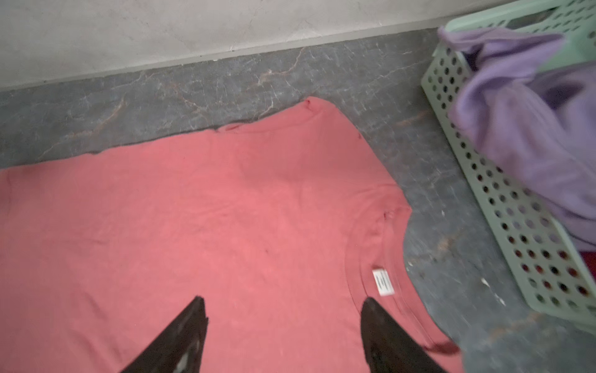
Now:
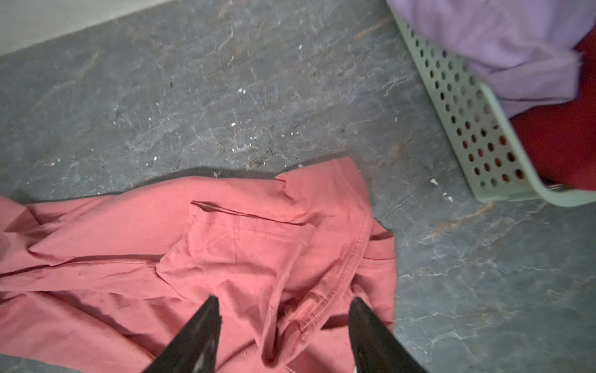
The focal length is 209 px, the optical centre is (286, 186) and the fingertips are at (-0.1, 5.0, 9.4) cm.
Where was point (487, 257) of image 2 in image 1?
[543, 368]
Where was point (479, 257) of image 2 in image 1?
[535, 368]
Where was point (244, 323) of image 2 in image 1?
out of view
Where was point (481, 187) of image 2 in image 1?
[537, 299]
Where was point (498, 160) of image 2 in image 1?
[563, 285]
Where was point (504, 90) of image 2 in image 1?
[581, 233]
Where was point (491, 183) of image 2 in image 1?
[551, 301]
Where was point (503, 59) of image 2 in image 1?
[584, 210]
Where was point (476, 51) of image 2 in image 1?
[553, 194]
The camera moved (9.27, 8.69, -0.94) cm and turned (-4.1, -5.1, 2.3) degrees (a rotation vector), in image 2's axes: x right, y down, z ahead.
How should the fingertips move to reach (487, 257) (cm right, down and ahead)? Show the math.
In image 1: (543, 368)
Lens distortion: small
With the camera's turn undone = (543, 368) rotated by (4.1, 5.1, -2.3) degrees = (585, 352)
Shift in x = 585 - 487 = 98 px
Pixels from centre = 585 - 286 = 299 px
Depth = (focal length * move right - pixels from centre * move ahead) / shift = (209 * 9.27 - 299 * (-0.94)) / 98 = (1937.43 - (-281.06)) / 98 = 2218.49 / 98 = 22.6 cm
Right of the camera ≈ 21.8 cm
Down from the camera ≈ 7.2 cm
From the fingertips = (right, down, depth) - fingertips = (21.8, 7.2, 22.6) - (-0.1, 5.0, 9.4) = (21.9, 2.2, 13.2) cm
Between the fingers? no
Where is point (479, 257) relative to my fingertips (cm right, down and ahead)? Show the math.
In image 1: (535, 368)
Lens distortion: small
With the camera's turn undone = (535, 368) rotated by (4.1, 5.1, -2.3) degrees = (575, 352)
Shift in x = 575 - 479 = 96 px
Pixels from centre = 575 - 286 = 289 px
Depth = (focal length * move right - pixels from centre * move ahead) / shift = (209 * 9.27 - 289 * (-0.94)) / 96 = (1937.43 - (-271.66)) / 96 = 2209.09 / 96 = 23.0 cm
Right of the camera ≈ 21.3 cm
Down from the camera ≈ 7.3 cm
From the fingertips = (right, down, depth) - fingertips = (21.3, 7.3, 23.0) - (-0.1, 5.0, 9.4) = (21.4, 2.3, 13.6) cm
Between the fingers? no
